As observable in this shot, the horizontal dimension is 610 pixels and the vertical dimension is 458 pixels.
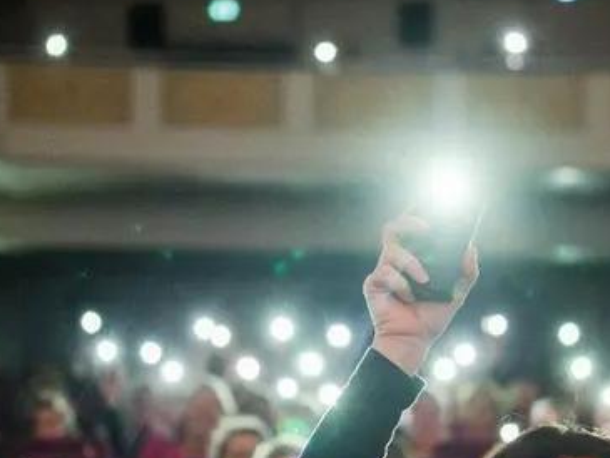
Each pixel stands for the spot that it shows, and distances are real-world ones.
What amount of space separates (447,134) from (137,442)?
222 inches

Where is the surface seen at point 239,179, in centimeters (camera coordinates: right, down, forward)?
(-66, -50, 1470)

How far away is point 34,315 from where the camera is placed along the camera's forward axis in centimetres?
2054

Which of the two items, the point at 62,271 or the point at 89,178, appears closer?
the point at 89,178

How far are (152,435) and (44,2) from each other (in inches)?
435

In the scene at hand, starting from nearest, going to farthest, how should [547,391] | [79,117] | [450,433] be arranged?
[450,433]
[79,117]
[547,391]

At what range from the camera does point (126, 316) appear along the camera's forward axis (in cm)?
1986

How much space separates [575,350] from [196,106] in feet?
23.9

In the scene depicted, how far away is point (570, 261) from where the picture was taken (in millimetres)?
17577

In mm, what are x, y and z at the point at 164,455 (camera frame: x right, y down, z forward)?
(-779, 1260, 7966)

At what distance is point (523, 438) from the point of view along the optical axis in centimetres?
186

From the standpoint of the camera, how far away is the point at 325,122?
14.3m

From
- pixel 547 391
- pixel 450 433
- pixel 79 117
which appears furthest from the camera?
pixel 547 391

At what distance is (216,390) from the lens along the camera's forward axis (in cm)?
790

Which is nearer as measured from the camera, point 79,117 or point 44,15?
point 79,117

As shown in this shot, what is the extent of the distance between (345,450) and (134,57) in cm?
1363

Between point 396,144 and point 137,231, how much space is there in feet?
11.1

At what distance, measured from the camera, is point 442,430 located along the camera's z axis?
27.8ft

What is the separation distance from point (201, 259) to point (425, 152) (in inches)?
211

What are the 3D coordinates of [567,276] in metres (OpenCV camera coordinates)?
(3.45, 0.63, 18.64)

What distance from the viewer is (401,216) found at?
185 centimetres

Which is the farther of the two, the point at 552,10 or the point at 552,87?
the point at 552,10

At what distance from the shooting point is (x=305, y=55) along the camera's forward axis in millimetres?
17448
